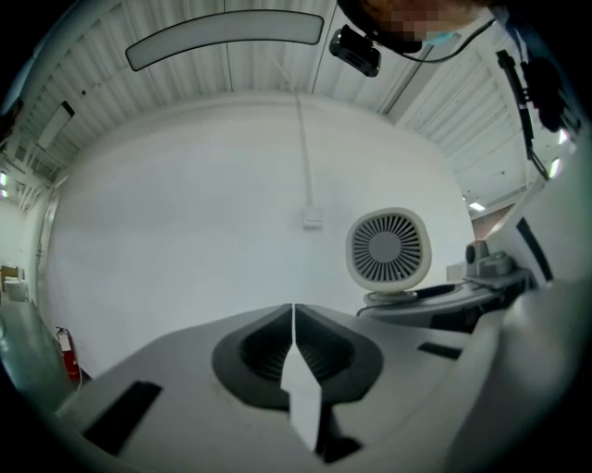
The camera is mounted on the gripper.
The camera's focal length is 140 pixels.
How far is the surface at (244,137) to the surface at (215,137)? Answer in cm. My estimate is 18.8 cm.
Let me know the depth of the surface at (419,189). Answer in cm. It's 89.2 cm away.
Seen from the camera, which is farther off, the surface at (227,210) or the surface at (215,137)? The surface at (215,137).
